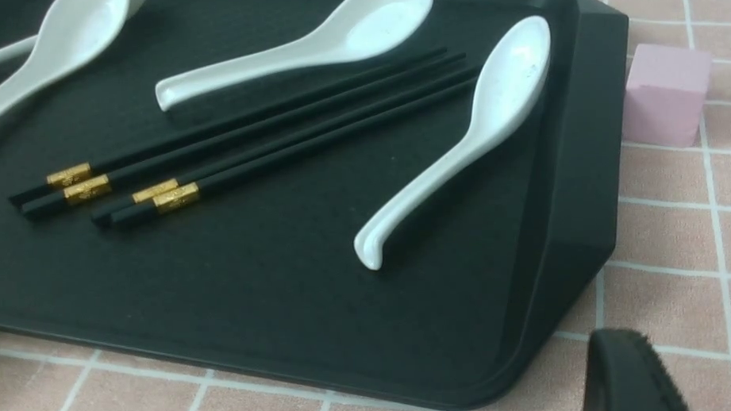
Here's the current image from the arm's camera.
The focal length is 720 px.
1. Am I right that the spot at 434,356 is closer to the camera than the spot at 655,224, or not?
Yes
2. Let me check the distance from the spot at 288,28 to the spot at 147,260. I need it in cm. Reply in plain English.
My estimate is 19.9 cm.
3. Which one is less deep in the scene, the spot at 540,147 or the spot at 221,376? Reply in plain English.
The spot at 221,376 is closer to the camera.
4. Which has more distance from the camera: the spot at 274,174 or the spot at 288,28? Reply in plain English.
Farther: the spot at 288,28
